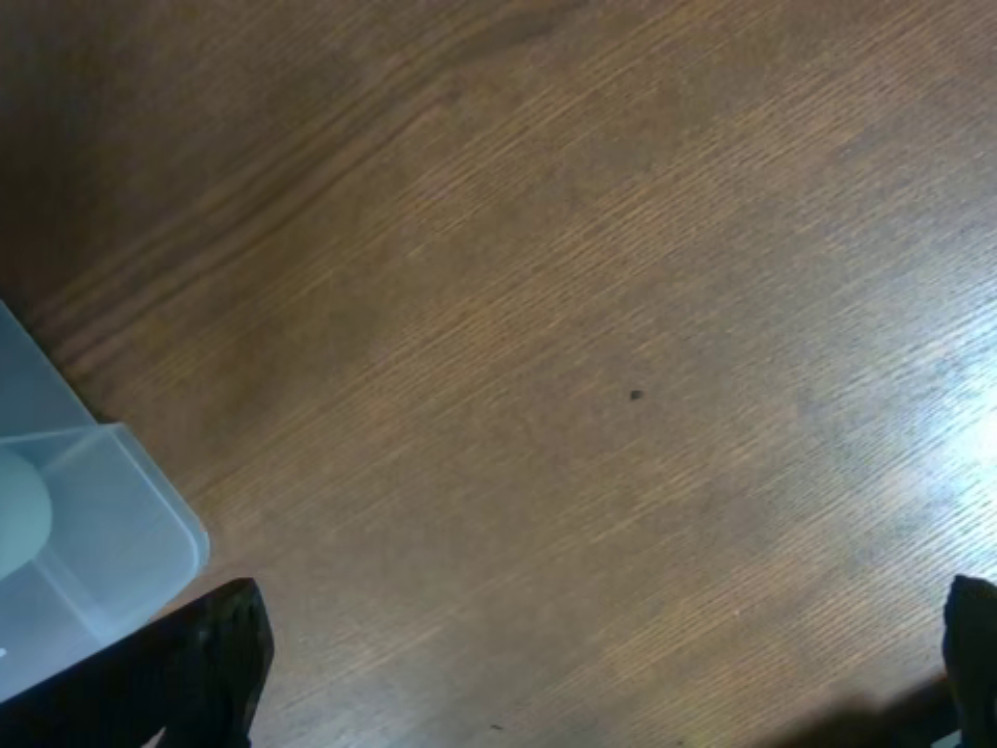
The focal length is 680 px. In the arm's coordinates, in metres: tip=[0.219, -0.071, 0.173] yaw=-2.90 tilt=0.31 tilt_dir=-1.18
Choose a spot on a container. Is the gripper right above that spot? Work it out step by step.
Container: pixel (79, 572)
Where the gripper would land: (616, 401)
Error right in the picture ≈ -0.240 m
Error up in the picture ≈ -0.081 m
Picture right, in the arm's axes = (cos(yaw), sin(yaw)) = (cos(-2.90), sin(-2.90)) = (-0.971, -0.239)
Picture up, in the arm's axes = (-sin(yaw), cos(yaw)) = (0.239, -0.971)
Move = error right * picture right + error up * picture up = -0.240 * (-0.971, -0.239) + (-0.081) * (0.239, -0.971) = (0.214, 0.136) m
New position = tip + move = (0.219, -0.071) + (0.214, 0.136) = (0.433, 0.065) m
Length of the move = sqrt(0.214^2 + 0.136^2) = 0.254 m
Lined up (within 0.02 m)? 0.254 >= 0.02, so no
